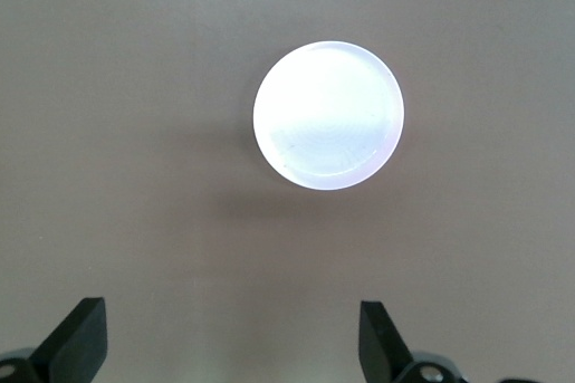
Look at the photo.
For the fingers to point straight at the pale round plate located at (327, 113), how much horizontal and vertical travel is needed (millimeters)? Answer in JSON. Use signs: + is left and up. -> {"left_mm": -94, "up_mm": 66}
What's the along-axis gap between the gripper tips and the pale round plate located at (327, 113) (millimeters)? Answer in JSON. -> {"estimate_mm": 393}
